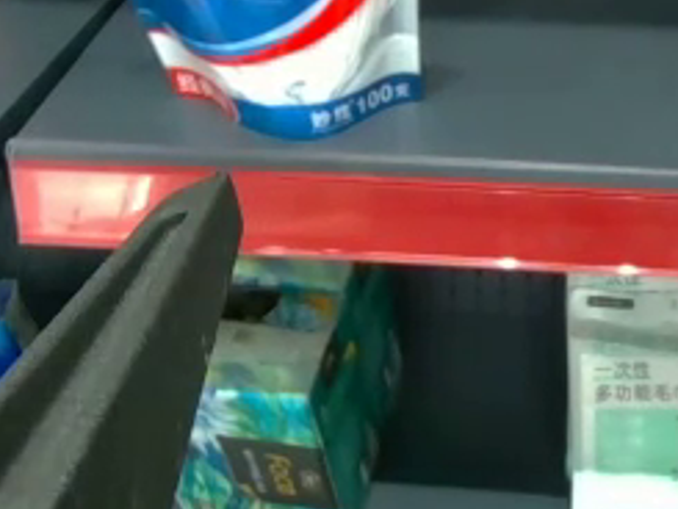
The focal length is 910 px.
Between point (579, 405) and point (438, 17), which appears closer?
point (438, 17)

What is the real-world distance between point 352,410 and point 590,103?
1.049 ft

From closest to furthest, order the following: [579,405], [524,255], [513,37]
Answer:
[524,255] < [513,37] < [579,405]

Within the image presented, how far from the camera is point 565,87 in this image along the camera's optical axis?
0.426 meters

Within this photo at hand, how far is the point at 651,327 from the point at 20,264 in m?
0.486

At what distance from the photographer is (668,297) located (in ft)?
2.224

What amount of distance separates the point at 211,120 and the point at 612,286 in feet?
1.233

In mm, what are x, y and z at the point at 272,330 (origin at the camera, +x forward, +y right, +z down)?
(595, -38, 49)

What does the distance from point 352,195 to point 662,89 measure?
156mm

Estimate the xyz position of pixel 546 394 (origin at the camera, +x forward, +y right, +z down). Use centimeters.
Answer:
(74.6, 17.3, 11.8)

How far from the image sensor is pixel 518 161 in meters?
0.385

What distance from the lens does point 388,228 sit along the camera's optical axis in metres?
0.400

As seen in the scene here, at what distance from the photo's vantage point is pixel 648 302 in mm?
673

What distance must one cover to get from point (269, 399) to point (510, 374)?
0.271 m

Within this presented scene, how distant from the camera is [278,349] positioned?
58.3cm

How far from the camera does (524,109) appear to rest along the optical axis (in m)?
0.415

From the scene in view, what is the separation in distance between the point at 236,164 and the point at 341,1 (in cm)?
8.4

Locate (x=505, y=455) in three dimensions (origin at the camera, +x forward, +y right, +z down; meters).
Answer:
(0.714, 0.132, 0.160)

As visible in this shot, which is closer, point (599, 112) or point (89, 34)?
point (599, 112)

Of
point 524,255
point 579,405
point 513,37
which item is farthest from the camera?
point 579,405

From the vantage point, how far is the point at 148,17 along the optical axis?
0.421 m

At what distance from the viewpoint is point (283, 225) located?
1.347 ft
